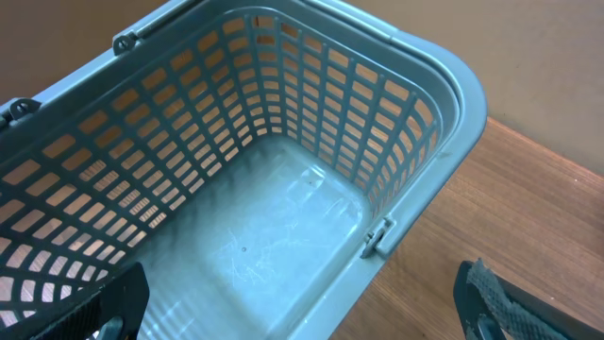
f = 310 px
Q1. tool tip to the basket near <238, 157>, distance please
Measure in inches.
A1. 16.5 inches

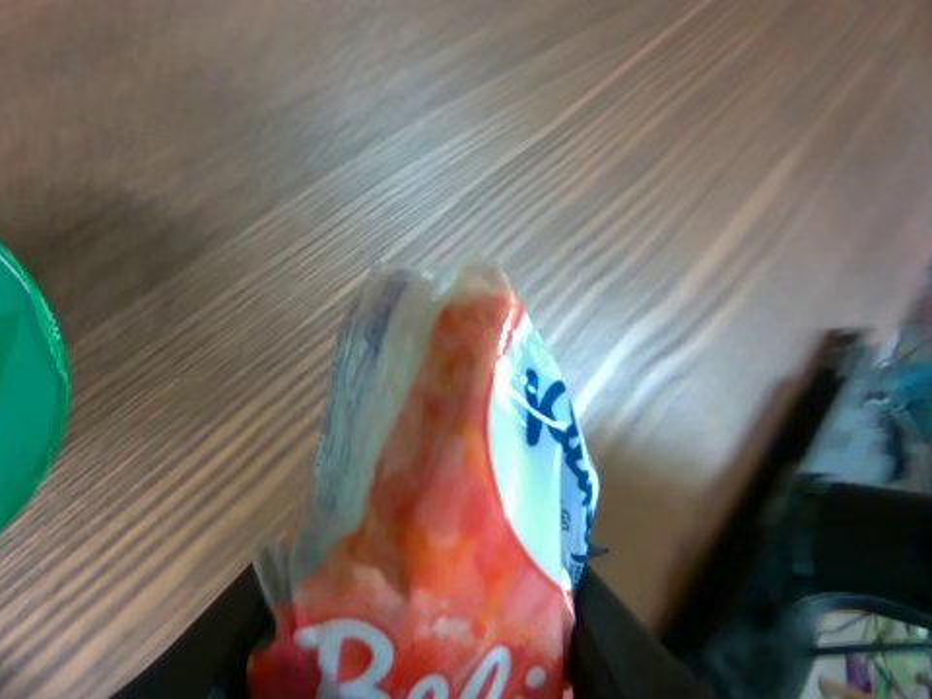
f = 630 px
Q2. tool tip to the packet near <422, 579>, distance please
Measure in inches.
A2. 1.2 inches

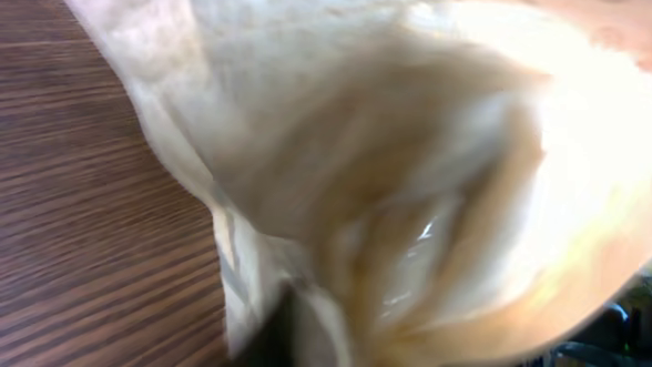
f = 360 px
Q3. tool tip to the glossy beige plastic package, distance please
Measure in inches.
A3. 3.7 inches

